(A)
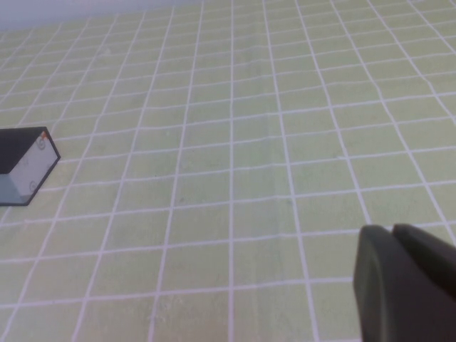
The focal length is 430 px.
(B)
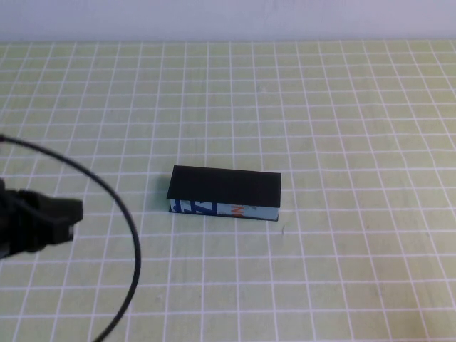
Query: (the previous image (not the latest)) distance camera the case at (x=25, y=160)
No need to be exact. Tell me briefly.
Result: 371 millimeters, roughly.
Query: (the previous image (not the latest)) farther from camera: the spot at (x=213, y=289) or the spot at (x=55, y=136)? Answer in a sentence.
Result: The spot at (x=55, y=136) is deeper.
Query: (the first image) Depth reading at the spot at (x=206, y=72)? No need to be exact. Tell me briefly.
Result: Estimated at 518 millimeters.
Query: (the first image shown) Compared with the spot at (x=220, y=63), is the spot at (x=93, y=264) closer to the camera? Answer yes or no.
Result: Yes
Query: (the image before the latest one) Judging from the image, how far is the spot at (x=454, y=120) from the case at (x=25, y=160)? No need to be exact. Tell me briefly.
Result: Roughly 372 millimeters.
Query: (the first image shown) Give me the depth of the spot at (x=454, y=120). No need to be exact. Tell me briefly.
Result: 380 millimeters.
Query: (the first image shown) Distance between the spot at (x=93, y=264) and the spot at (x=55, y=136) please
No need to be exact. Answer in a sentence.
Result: It comes to 198 millimeters.
